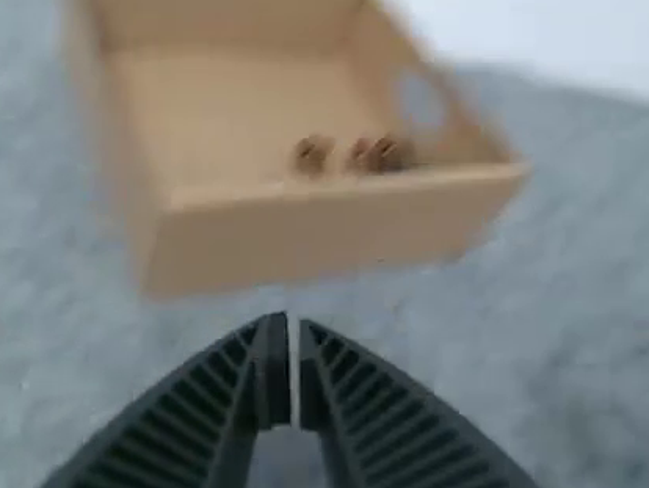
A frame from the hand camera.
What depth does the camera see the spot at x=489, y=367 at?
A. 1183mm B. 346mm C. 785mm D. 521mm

B

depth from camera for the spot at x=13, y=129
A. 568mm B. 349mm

B

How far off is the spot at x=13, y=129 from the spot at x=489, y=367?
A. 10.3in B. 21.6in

A

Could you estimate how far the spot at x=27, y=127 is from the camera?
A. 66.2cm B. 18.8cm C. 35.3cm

C

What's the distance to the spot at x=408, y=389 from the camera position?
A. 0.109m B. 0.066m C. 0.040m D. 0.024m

A

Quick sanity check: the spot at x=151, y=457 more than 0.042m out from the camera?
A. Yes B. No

A

